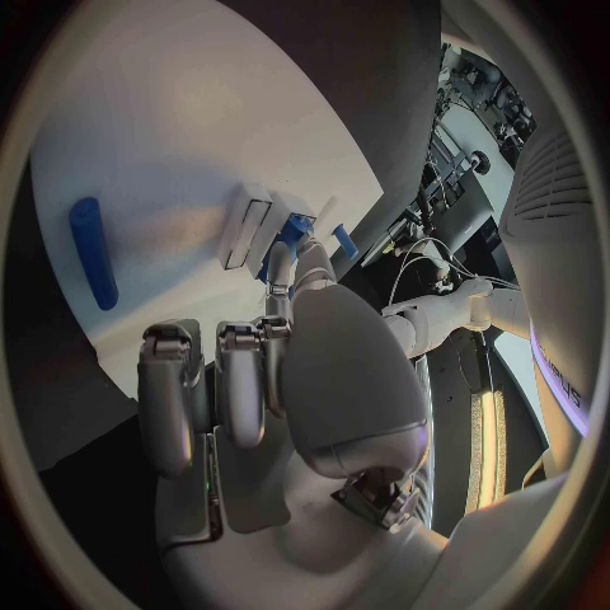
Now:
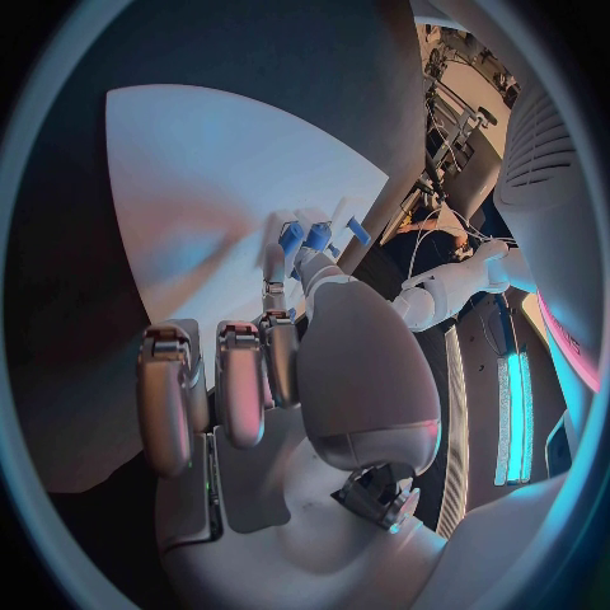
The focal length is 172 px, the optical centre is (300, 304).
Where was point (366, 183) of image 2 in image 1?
[360, 190]
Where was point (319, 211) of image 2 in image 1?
[303, 202]
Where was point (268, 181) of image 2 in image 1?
[240, 136]
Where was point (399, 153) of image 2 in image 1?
[398, 169]
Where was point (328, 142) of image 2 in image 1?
[326, 117]
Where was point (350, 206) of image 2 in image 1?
[339, 210]
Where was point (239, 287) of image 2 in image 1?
[192, 278]
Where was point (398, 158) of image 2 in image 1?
[396, 174]
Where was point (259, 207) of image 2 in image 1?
[224, 171]
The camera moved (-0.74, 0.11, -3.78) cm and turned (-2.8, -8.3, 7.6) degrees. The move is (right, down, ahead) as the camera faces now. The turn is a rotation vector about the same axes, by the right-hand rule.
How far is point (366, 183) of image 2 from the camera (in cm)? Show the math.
Match in image 1: (360, 190)
Lens distortion: too large to triangulate
Depth ≈ 22.2 cm
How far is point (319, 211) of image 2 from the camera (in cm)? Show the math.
Match in image 1: (303, 202)
Lens distortion: too large to triangulate
Depth ≈ 17.3 cm
